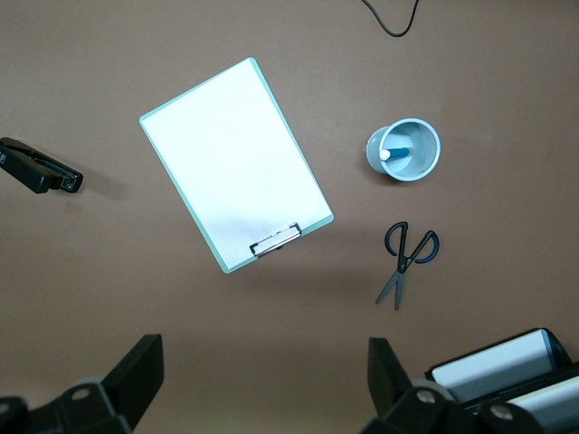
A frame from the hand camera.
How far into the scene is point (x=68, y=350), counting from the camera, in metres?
0.657

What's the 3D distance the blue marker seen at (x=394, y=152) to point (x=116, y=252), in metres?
0.510

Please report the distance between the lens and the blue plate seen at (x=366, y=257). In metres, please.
Not visible.

